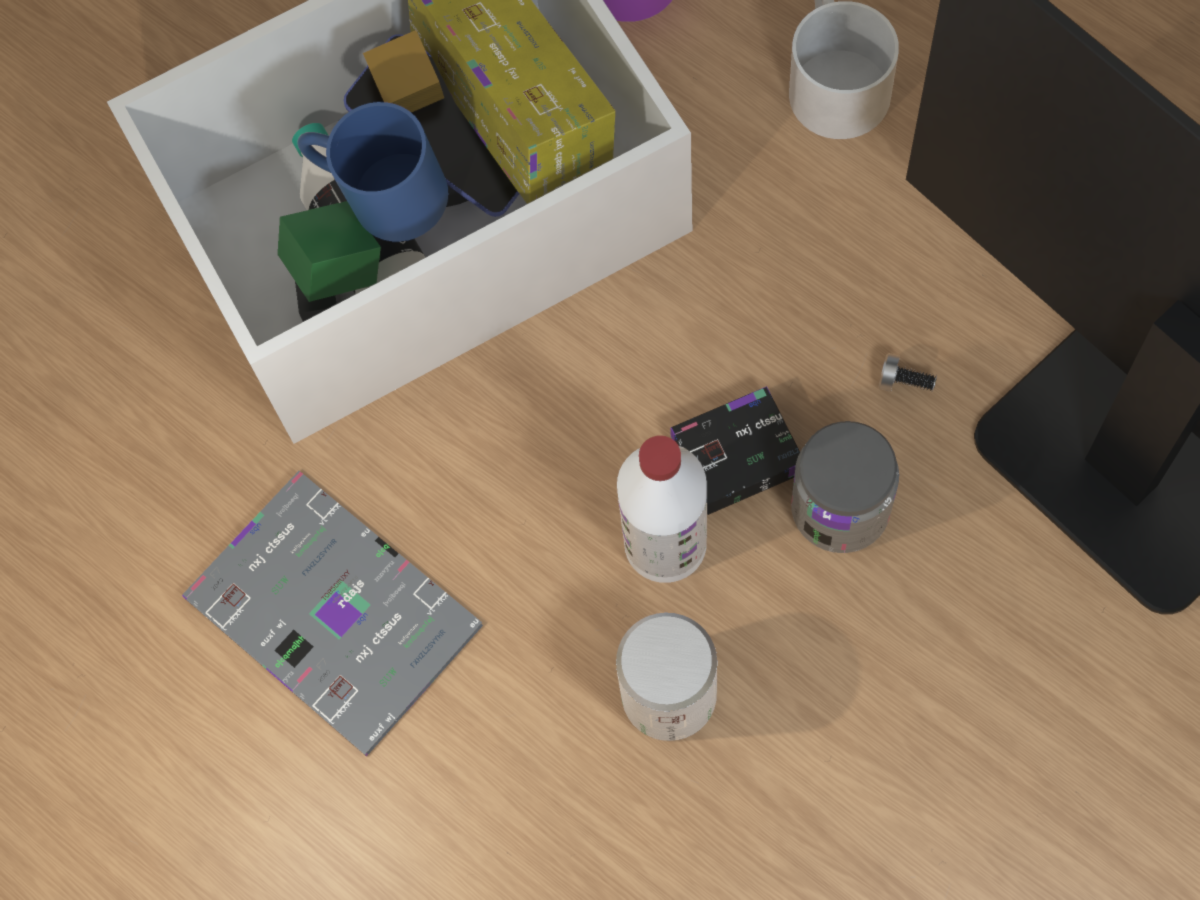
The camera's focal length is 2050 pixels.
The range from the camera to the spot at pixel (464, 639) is 1.61 meters.
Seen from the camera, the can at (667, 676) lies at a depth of 1.49 meters.
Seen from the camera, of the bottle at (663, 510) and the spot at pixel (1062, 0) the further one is the spot at pixel (1062, 0).
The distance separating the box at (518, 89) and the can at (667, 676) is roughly 0.47 meters.
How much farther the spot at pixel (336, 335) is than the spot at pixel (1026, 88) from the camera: 0.21 meters.
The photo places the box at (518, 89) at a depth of 1.58 meters.
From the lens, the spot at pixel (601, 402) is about 1.69 meters away.
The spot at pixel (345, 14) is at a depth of 1.66 meters.
